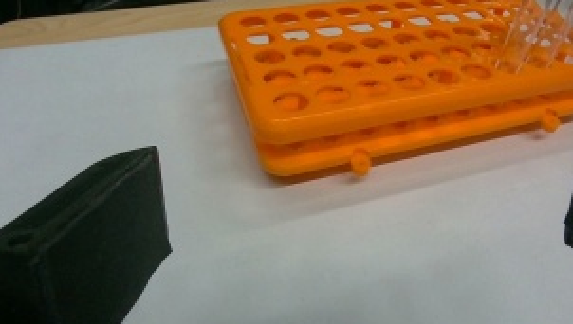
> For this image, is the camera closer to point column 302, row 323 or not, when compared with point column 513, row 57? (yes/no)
Yes.
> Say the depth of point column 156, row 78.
12.2 in.
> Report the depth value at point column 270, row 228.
8.4 in.
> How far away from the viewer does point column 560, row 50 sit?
9.3 in.
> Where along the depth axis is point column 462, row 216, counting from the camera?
8.5 in.
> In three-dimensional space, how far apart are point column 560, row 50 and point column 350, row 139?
5.8 in.
